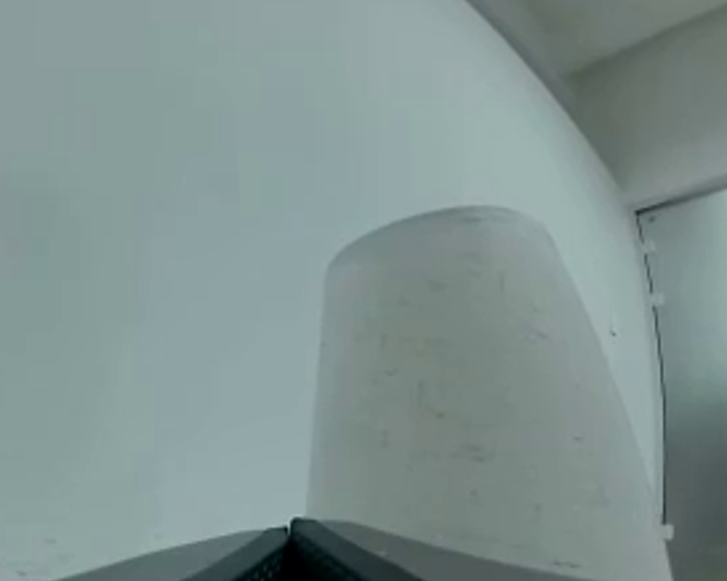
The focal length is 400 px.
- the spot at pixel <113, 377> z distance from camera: 35.2 cm
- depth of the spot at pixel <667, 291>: 231.5 cm
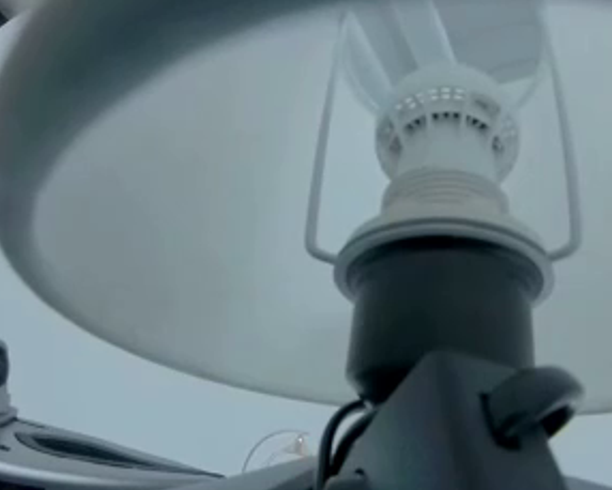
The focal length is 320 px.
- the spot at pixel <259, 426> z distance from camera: 76.4 cm
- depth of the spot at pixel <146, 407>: 61.1 cm
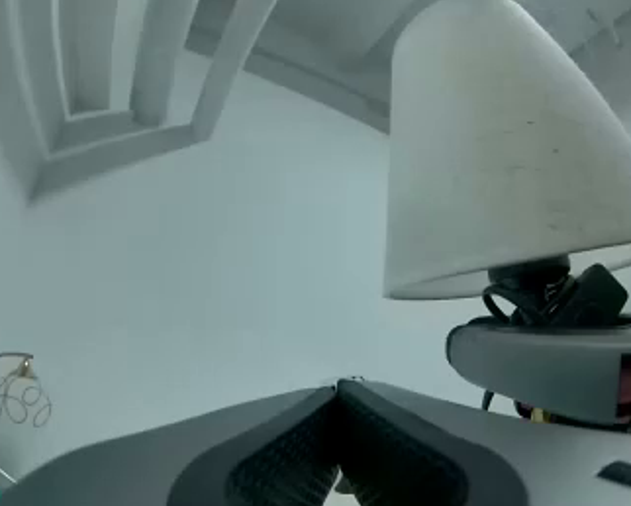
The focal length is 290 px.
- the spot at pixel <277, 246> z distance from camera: 110.0 cm
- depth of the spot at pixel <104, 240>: 80.4 cm
